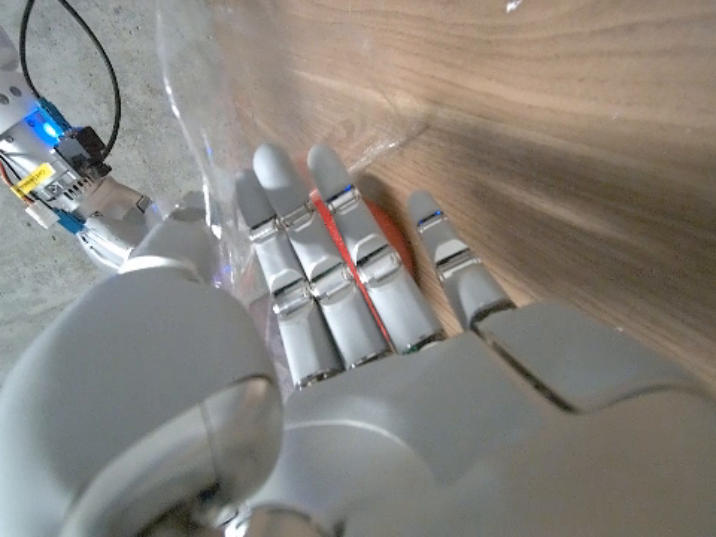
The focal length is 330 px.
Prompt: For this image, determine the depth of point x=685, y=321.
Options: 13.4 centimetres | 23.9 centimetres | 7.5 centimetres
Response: 13.4 centimetres

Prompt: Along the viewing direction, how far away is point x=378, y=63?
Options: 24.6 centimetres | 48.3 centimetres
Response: 24.6 centimetres

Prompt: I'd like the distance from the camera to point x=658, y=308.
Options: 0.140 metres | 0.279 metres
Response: 0.140 metres

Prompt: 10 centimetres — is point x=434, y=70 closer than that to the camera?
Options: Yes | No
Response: No

